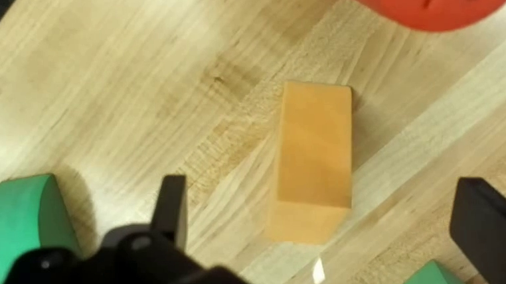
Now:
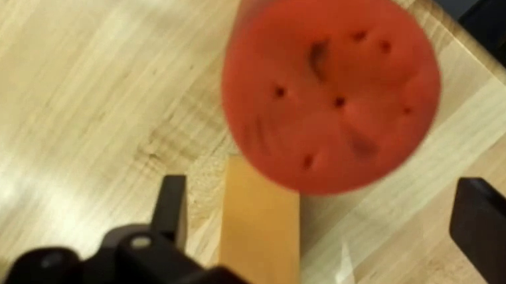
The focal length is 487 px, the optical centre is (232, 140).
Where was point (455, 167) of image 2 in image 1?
[494, 99]
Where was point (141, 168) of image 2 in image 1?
[206, 90]
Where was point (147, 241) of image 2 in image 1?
on the gripper
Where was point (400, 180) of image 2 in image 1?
[442, 110]
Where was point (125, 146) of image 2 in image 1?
[193, 69]
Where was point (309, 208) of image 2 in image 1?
[356, 134]
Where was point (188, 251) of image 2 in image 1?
[243, 171]
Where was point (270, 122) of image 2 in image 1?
out of view
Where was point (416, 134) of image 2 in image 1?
out of view
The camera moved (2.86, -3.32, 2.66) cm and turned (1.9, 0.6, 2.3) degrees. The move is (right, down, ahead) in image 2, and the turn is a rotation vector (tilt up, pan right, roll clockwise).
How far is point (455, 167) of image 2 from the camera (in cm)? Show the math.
Match in image 1: (494, 99)
Lens distortion: small
Without the rotation = (494, 99) rotated by (-1.9, -0.6, -2.3) degrees = (485, 105)
Parallax in y = 105 - 167 = -62 px
Pixels from centre = 105 - 140 = -35 px
Depth = (focal length * move down - pixels from centre * move ahead) / parallax = (487 * (-3.32) - (-35) * 2.66) / (-62) = (-1616.84 - (-93.1)) / (-62) = -1523.74 / (-62) = 24.6 cm
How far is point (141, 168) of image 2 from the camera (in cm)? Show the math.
Match in image 1: (206, 90)
Lens distortion: small
Without the rotation = (206, 90) rotated by (-1.9, -0.6, -2.3) degrees = (199, 107)
Parallax in y = 107 - 168 = -61 px
Pixels from centre = 107 - 140 = -33 px
Depth = (focal length * move down - pixels from centre * move ahead) / parallax = (487 * (-3.32) - (-33) * 2.66) / (-61) = (-1616.84 - (-87.78)) / (-61) = -1529.06 / (-61) = 25.1 cm
